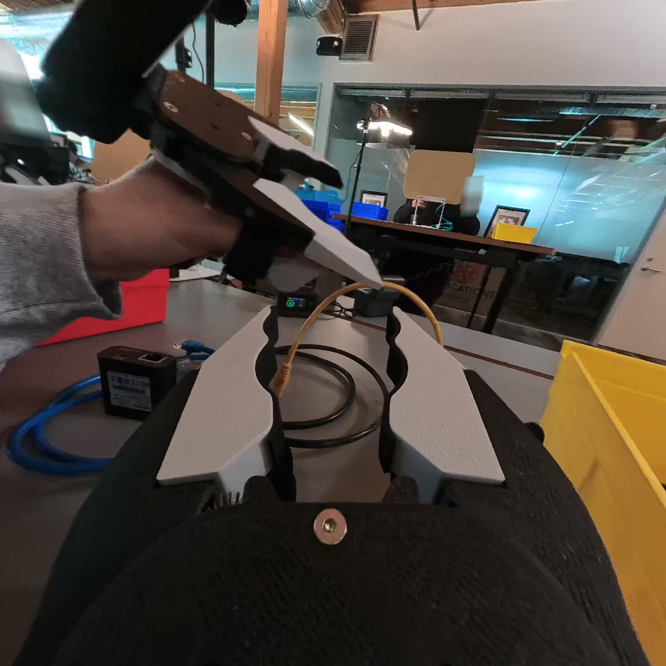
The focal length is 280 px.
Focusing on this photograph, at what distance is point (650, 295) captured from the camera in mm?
2981

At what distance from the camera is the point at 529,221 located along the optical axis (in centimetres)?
318.9

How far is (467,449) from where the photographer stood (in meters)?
0.067

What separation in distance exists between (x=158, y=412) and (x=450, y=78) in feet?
14.104

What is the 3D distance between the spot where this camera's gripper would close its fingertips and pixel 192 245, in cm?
9.4

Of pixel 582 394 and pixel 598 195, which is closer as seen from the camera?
pixel 582 394

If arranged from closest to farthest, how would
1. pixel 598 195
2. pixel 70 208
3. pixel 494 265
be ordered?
1. pixel 70 208
2. pixel 494 265
3. pixel 598 195

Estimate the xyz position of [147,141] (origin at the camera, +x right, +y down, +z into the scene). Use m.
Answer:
(-0.396, -0.409, 0.597)

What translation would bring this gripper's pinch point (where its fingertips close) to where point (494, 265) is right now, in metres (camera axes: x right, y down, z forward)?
(0.887, -0.359, 1.384)

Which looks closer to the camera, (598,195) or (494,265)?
(494,265)

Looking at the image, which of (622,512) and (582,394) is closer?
(622,512)

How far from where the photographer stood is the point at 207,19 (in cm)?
163.8

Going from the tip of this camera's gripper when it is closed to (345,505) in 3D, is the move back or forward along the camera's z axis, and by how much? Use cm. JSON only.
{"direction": "back", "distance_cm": 10.0}

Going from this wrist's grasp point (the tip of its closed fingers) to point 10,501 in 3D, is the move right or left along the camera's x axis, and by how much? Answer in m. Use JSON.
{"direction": "left", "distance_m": 0.176}

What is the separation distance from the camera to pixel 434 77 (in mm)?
3099

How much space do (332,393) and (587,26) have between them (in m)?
4.365

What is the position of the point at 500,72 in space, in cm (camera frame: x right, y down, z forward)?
(173.0, -269.4, 288.8)

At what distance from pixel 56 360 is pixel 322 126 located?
437.0cm

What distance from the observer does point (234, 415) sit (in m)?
0.076

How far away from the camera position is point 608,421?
139 mm

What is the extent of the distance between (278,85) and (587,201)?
3.369 m

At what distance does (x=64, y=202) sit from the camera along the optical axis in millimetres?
146

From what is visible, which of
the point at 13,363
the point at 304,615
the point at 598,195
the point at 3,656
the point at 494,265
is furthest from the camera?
the point at 598,195

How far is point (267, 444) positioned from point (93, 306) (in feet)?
0.538

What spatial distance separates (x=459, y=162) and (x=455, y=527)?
5.741 feet

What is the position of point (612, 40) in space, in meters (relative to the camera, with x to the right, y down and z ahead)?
(2.543, -2.666, 2.546)

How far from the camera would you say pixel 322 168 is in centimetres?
23.0
